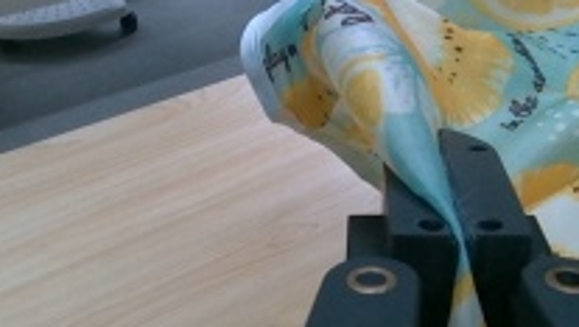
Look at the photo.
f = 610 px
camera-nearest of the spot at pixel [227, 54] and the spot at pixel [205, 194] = the spot at pixel [205, 194]
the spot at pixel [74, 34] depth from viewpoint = 185 cm
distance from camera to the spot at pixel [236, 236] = 37 cm
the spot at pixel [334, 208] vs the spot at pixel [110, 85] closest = the spot at pixel [334, 208]
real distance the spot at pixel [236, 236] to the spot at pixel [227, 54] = 137 cm
